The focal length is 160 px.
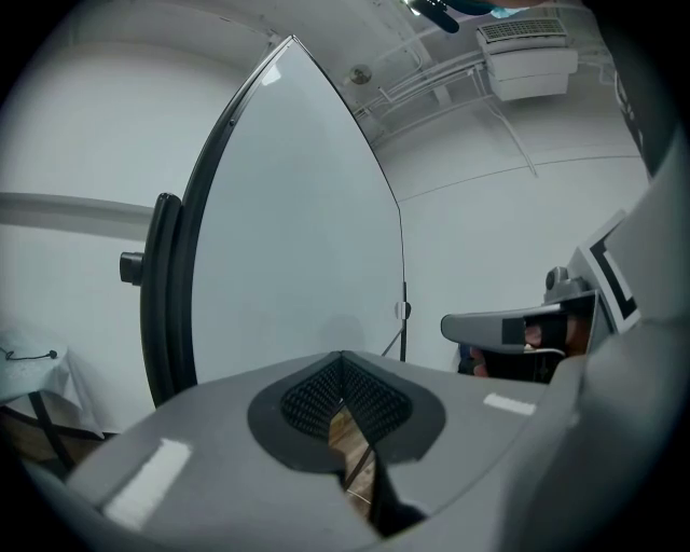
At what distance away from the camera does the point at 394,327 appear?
32.06 inches

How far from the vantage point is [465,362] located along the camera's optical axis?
3.213 ft

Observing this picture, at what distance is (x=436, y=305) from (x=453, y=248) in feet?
1.87

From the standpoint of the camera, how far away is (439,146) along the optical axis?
1.40 m

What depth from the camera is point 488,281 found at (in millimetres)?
1130

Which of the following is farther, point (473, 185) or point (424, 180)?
point (424, 180)

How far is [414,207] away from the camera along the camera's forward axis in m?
1.63

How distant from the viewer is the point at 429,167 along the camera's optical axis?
1.50 metres

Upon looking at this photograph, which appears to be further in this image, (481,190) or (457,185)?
(457,185)

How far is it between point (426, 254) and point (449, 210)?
19.71 inches

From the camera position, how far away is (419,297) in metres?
1.55

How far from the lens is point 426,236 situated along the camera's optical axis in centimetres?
153.8

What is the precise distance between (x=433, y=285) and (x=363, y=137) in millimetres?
1375

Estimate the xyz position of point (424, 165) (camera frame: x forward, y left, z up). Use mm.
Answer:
(1535, -915, 1232)

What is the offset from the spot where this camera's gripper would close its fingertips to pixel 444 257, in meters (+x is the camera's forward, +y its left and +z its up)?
(1.299, -0.961, 0.214)

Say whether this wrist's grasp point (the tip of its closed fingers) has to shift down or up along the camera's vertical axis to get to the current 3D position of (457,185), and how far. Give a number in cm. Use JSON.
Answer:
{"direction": "up", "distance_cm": 93.3}

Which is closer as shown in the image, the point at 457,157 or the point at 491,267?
the point at 491,267

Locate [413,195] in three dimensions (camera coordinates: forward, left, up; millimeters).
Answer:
(1635, -781, 876)

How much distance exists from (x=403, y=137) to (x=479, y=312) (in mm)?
2215

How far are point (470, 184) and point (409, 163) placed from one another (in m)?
0.78

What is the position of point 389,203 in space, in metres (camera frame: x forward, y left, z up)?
(0.920, -0.280, 0.429)

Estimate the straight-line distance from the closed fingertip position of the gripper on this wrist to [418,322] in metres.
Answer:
1.67

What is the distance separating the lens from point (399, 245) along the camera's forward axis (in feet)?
3.62

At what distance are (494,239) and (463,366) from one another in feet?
3.57
